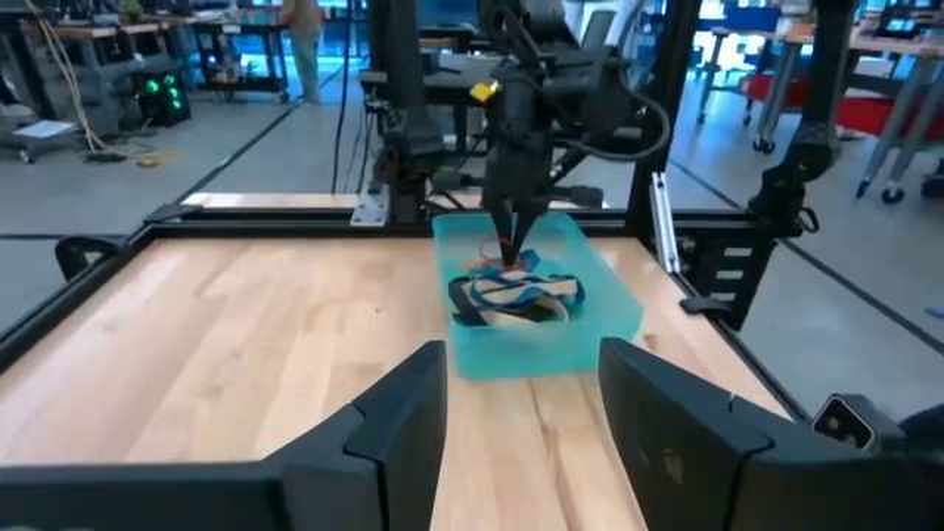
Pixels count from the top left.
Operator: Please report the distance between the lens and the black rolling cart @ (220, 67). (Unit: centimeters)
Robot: 517.8 cm.
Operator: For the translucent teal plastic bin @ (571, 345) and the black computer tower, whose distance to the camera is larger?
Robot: The black computer tower.
